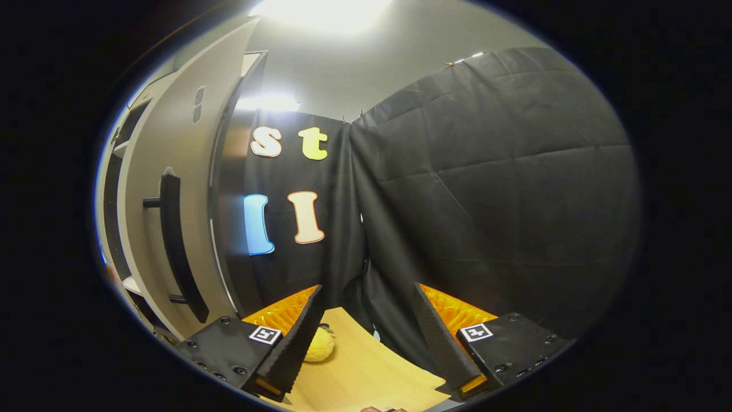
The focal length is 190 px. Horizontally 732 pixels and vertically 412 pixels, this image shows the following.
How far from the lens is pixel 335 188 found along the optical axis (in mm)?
1060

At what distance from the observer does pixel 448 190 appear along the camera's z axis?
599 millimetres

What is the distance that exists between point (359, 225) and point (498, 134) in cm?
86.2

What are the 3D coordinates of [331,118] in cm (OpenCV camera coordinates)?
(-26.1, -74.8, 113.8)

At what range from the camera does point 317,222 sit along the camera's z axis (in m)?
0.949

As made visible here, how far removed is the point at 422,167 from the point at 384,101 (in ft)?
1.792

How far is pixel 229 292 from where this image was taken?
0.233 meters

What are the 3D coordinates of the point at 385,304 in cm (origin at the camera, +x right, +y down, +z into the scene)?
(10.3, 60.7, 89.5)

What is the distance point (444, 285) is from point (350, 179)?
83.6 centimetres

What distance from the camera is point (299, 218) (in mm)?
874

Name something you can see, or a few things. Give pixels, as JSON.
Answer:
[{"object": "wooden tabletop", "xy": [366, 377]}]

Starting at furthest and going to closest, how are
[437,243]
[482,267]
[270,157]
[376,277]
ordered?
[376,277]
[270,157]
[437,243]
[482,267]

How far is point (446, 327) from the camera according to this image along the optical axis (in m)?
0.074

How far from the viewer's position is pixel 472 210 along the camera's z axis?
0.528 metres

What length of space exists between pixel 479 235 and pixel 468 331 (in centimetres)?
54.7

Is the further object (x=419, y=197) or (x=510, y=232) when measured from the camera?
(x=419, y=197)

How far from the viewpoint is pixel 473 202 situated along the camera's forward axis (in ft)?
1.715

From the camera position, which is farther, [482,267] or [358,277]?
[358,277]
